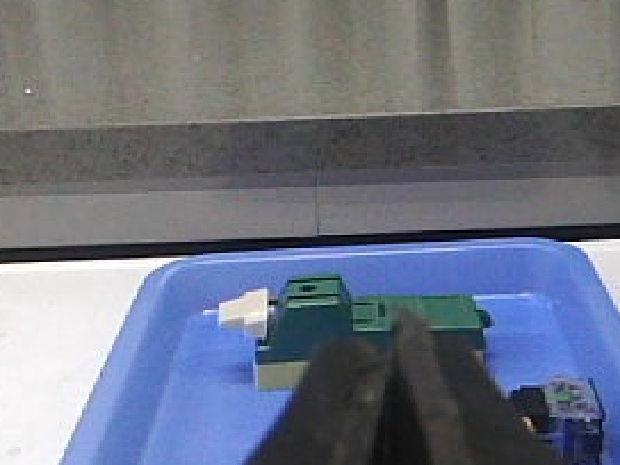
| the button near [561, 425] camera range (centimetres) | 48.5 |
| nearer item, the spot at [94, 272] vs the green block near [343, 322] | green block near [343, 322] |
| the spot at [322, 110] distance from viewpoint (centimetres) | 75.6 |
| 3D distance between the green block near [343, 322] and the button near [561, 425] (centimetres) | 13.3 |
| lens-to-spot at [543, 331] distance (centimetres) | 62.1 |
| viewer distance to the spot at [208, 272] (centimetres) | 67.8 |
